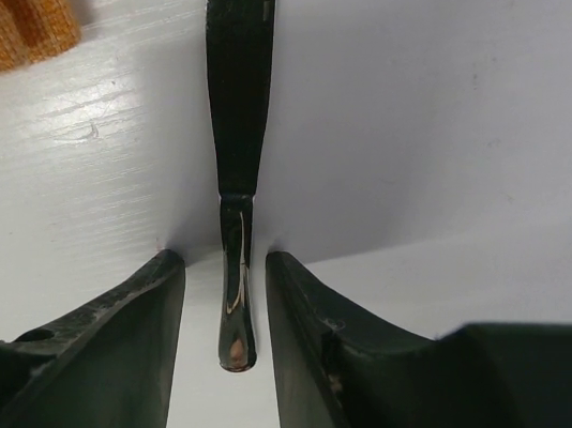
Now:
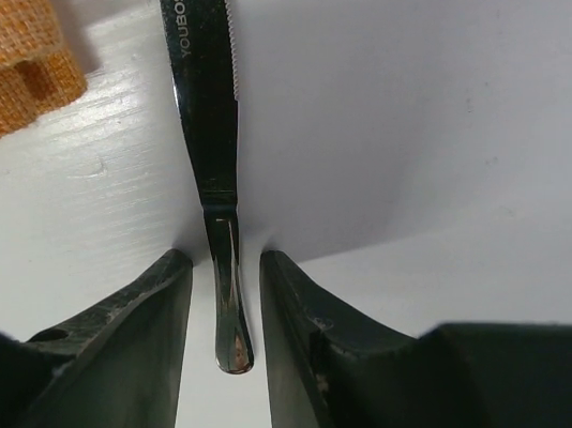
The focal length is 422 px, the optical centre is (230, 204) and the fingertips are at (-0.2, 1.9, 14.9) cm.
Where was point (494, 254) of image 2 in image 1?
[497, 258]
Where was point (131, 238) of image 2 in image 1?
[119, 211]
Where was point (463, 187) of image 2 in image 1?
[470, 184]
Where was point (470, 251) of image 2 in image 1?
[474, 256]
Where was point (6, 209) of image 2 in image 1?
out of view
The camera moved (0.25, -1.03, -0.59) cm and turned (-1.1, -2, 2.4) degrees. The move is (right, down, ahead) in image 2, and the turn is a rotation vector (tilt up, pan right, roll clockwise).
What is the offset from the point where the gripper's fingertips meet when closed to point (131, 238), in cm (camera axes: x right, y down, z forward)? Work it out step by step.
Same point in image 1: (119, 211)
Lens distortion: small
Without the rotation = (119, 211) rotated by (1.1, 2, -2.4) degrees = (135, 207)
Shift in y = 207 − 238 = -31 px
Pixels from centre = 207 − 204 = 3 px
Depth = (focal length × move down − pixels from centre × move ahead) / shift = (422 × (-1.03) − 3 × (-0.59)) / (-31) = (-434.66 − (-1.77)) / (-31) = -432.89 / (-31) = 14.0 cm
Right of the camera = (x − centre x) × depth / focal length = (131 − 230) × 14.0 / 422 = -3.3 cm
Down from the camera = (y − centre y) × depth / focal length = (238 − 204) × 14.0 / 422 = 1.1 cm
From the fingertips = (right, down, depth) − fingertips = (-3.3, 1.1, 14.0) − (-0.2, 1.9, 14.9) = (-3.1, -0.8, -0.9) cm
Between the fingers? maybe
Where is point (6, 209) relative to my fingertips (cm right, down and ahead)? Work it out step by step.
Same point in image 1: out of view, so can't triangulate
Depth by eye ≈ 13.6 cm
Right of the camera = (x − centre x) × depth / focal length = (6 − 230) × 13.6 / 422 = -7.2 cm
Down from the camera = (y − centre y) × depth / focal length = (209 − 204) × 13.6 / 422 = 0.2 cm
From the fingertips = (right, down, depth) − fingertips = (-7.2, 0.2, 13.6) − (-0.2, 1.9, 14.9) = (-7.0, -1.7, -1.3) cm
Between the fingers? no
